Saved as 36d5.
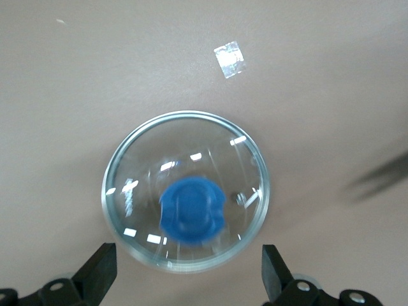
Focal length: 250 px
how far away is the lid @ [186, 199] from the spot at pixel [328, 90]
19.0cm
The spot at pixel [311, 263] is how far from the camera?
29.0cm
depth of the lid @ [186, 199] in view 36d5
20.9cm
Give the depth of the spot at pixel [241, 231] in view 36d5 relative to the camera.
27.2cm
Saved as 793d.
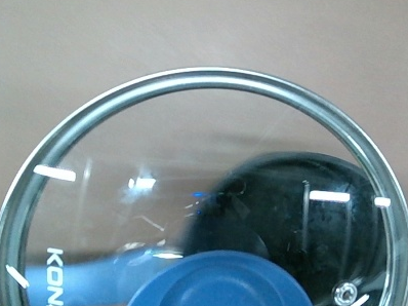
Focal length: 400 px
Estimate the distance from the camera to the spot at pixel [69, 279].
26.5cm
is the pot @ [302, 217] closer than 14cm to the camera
No
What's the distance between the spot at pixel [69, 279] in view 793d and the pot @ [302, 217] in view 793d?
16.0cm
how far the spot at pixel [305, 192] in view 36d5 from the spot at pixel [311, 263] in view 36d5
8.8cm
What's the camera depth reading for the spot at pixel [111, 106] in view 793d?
18.0cm
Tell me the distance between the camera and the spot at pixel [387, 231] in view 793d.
17.9cm
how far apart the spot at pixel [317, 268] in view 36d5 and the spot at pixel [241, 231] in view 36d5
10.8cm
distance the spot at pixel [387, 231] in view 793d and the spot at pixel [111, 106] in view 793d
14.0cm
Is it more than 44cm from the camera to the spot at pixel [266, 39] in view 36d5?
No
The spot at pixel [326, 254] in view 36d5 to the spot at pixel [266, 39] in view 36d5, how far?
25.1cm
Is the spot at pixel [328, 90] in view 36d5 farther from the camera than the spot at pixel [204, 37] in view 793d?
No
